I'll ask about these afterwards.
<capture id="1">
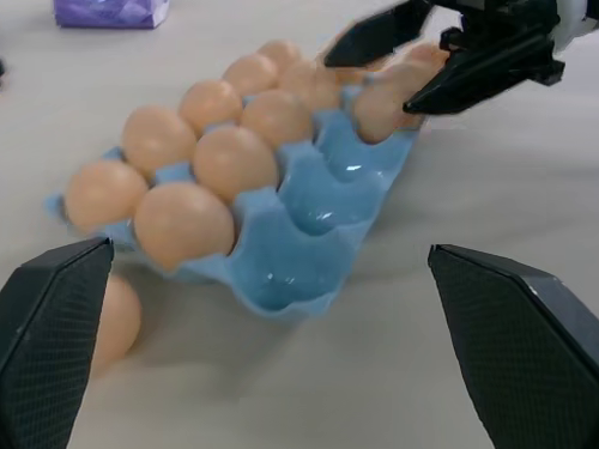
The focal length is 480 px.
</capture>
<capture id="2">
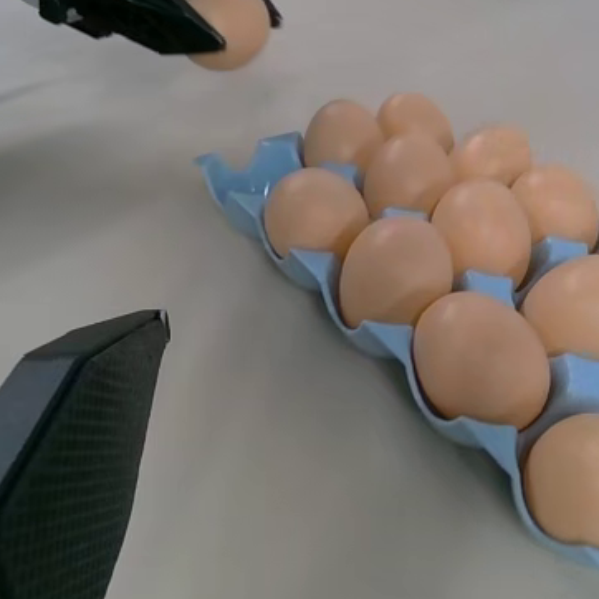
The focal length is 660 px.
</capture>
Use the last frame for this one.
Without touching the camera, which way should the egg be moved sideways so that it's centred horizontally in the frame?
left
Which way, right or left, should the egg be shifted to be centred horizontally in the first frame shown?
right
